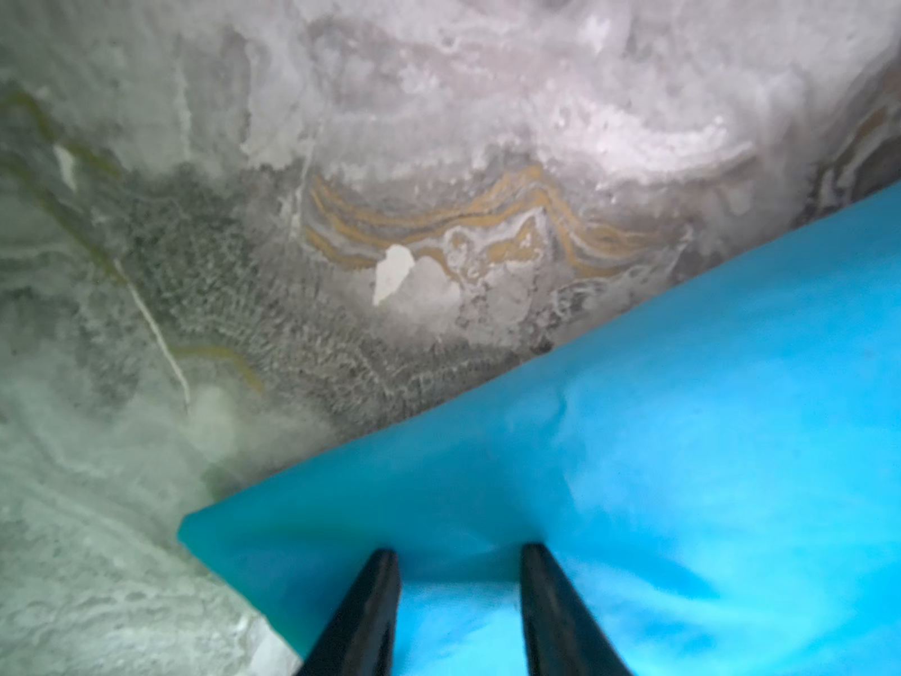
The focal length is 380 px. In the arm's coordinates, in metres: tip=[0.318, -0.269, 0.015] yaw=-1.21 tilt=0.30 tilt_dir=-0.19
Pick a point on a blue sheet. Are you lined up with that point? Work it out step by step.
Blue sheet: at (852, 418)
Where the gripper would land: (458, 560)
Offset right in the image ≈ 0.089 m
Offset up in the image ≈ 0.036 m
Image right, in the arm's axes = (cos(yaw), sin(yaw)) = (cos(-1.21), sin(-1.21)) = (0.353, -0.936)
Image up, in the arm's axes = (-sin(yaw), cos(yaw)) = (0.936, 0.353)
Move = offset right × image right + offset up × image up = 0.089 × (0.353, -0.936) + 0.036 × (0.936, 0.353) = (0.065, -0.071) m
New position = tip + move = (0.318, -0.269) + (0.065, -0.071) = (0.383, -0.340) m
Length of the move = √(0.065² + (-0.071)²) = 0.096 m
Lined up (within 0.02 m)? 0.096 ≥ 0.02, so no
